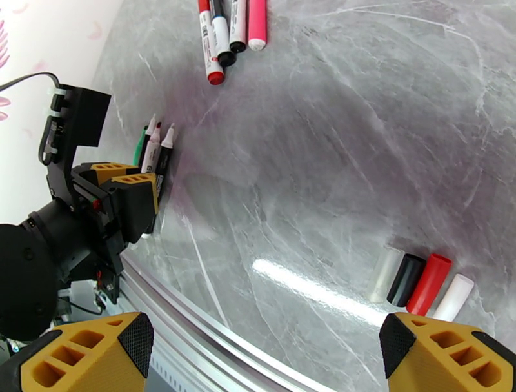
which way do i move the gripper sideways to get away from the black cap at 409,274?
Left
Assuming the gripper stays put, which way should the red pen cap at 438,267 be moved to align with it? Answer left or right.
Left
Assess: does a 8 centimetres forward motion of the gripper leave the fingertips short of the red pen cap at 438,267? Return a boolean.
False
